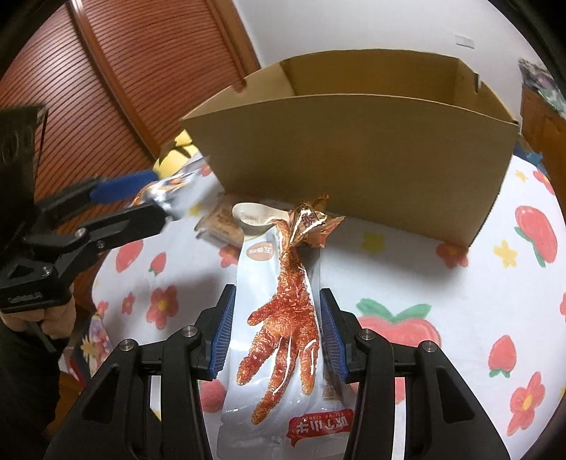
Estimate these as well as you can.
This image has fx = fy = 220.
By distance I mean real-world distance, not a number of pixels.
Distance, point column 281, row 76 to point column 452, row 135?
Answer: 33.0 centimeters.
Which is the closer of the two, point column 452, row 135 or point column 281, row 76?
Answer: Point column 452, row 135.
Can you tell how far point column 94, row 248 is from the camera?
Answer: 8.0 centimeters.
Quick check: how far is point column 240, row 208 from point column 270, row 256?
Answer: 4.4 centimeters.
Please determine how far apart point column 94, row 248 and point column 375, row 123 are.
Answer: 16.7 centimeters.
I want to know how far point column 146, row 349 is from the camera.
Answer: 6.7 centimeters.
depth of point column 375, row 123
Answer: 10.7 centimeters.
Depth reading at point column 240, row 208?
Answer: 15.7 centimeters.
